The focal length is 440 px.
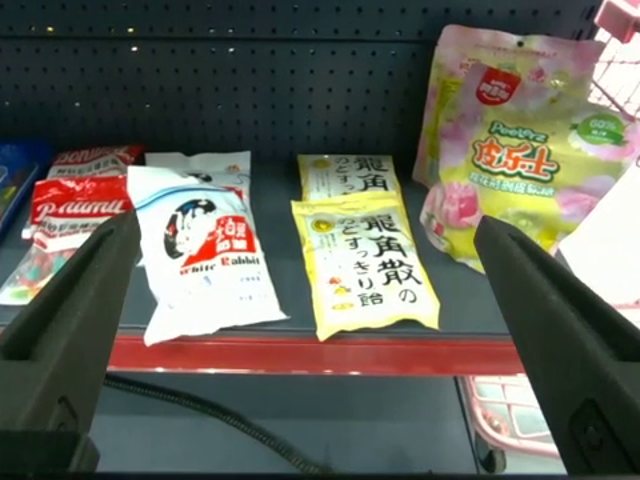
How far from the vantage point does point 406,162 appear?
23.24 inches

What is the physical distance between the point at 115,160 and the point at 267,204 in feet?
0.644

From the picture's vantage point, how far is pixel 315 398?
71.9 cm

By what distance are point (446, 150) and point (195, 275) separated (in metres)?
0.274

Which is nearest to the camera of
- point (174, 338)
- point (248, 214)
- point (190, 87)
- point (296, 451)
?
point (174, 338)

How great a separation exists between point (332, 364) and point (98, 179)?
0.329m

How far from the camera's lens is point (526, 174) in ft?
1.368

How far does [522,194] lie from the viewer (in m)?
0.424

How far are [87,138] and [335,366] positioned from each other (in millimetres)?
427

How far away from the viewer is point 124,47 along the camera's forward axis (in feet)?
1.568

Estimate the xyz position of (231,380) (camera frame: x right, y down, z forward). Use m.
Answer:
(-0.149, 0.238, 0.727)

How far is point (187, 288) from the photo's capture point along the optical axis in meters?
0.388

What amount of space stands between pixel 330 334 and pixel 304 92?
0.290m

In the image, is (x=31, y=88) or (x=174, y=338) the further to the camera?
(x=31, y=88)

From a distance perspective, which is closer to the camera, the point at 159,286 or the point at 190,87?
the point at 159,286

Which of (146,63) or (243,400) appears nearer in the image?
(146,63)

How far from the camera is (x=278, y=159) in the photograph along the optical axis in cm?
58.2

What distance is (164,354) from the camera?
39.3 cm

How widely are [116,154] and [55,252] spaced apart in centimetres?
16.7

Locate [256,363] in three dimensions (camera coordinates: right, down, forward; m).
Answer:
(-0.059, 0.116, 0.405)

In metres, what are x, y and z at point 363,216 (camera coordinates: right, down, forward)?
(0.047, -0.025, 0.497)

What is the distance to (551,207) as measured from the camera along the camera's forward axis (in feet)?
1.385

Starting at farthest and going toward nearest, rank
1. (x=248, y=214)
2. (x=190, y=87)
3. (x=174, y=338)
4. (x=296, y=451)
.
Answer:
(x=296, y=451), (x=190, y=87), (x=248, y=214), (x=174, y=338)
